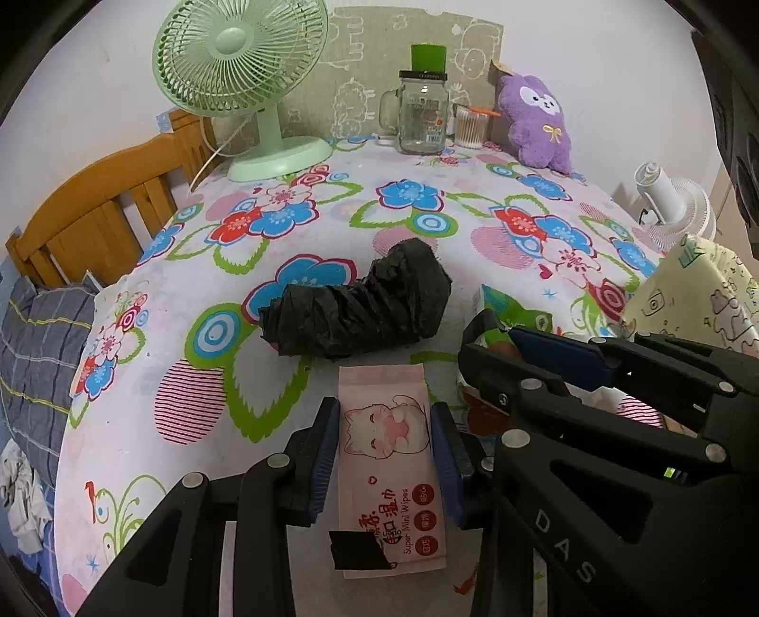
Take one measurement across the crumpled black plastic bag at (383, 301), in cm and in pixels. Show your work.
Actual size ≈ 10.5 cm
Endpoints: (271, 345), (449, 276)
Size in pixels = √((449 - 271)² + (345 - 276)²) = 191 px
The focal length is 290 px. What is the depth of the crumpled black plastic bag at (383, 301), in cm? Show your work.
Distance from the camera = focal length × actual size / size in pixels = 290 × 10.5 / 191 = 15.9 cm
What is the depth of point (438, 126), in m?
0.35
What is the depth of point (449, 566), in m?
0.10
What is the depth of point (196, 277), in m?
0.21
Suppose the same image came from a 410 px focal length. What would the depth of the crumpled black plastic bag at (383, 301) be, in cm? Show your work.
Distance from the camera = focal length × actual size / size in pixels = 410 × 10.5 / 191 = 22.5 cm
